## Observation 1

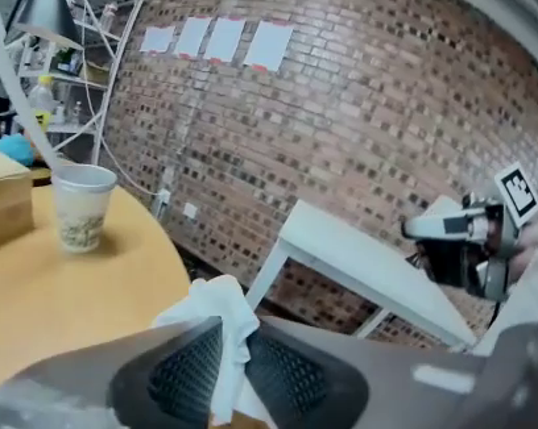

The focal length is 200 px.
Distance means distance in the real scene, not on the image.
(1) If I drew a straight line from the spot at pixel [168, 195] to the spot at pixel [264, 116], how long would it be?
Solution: 34.1 inches
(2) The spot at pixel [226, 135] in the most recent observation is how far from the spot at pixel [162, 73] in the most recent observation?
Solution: 29.3 inches
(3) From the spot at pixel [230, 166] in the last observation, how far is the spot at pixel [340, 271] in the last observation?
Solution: 35.2 inches
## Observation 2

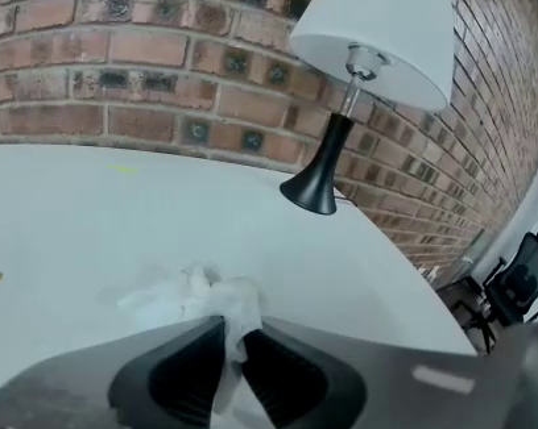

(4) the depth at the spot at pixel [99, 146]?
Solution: 10.1 inches
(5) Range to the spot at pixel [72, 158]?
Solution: 7.9 inches
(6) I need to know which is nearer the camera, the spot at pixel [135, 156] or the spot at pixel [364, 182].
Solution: the spot at pixel [135, 156]
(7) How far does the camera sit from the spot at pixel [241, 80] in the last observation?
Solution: 11.3 inches
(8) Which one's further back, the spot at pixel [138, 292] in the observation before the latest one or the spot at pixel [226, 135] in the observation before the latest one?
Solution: the spot at pixel [226, 135] in the observation before the latest one
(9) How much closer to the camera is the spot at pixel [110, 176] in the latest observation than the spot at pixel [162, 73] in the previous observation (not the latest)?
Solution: 37.3 inches
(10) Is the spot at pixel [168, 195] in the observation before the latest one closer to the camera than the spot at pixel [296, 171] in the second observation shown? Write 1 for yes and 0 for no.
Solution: 0
